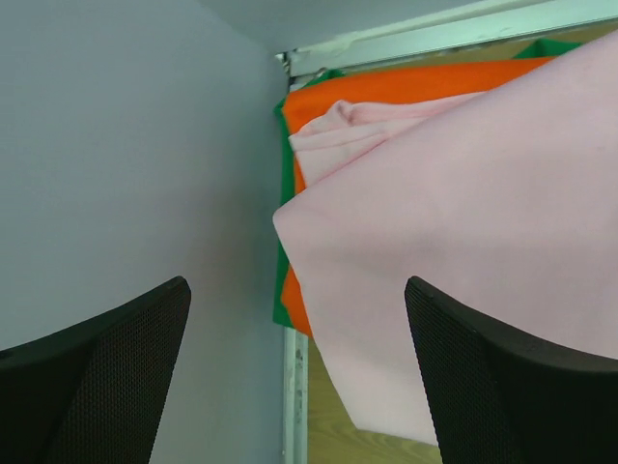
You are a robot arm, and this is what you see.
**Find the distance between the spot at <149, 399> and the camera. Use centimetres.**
About 11.2 centimetres.

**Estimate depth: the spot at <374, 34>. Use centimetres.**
I'd estimate 32.6 centimetres.

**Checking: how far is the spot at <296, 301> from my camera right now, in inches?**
Approximately 10.8 inches.

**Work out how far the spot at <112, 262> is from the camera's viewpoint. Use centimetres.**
Looks like 23.5 centimetres.

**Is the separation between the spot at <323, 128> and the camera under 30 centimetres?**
Yes.

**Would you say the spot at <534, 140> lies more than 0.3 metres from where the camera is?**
No.

